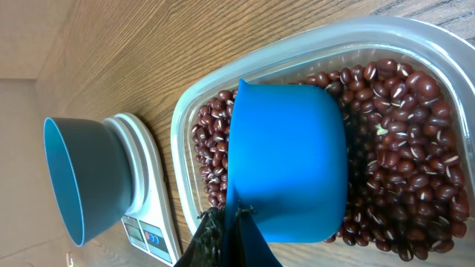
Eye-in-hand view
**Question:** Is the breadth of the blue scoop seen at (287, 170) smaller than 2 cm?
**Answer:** no

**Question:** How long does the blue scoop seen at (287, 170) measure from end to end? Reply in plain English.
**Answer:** Around 6.8 cm long.

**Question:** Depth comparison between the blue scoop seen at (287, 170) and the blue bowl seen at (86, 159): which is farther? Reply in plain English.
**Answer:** My answer is the blue bowl.

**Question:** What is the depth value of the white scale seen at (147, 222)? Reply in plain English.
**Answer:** I'd estimate 34.1 cm.

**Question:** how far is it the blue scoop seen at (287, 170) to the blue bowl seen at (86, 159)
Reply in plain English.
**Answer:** I'd say 24.6 cm.

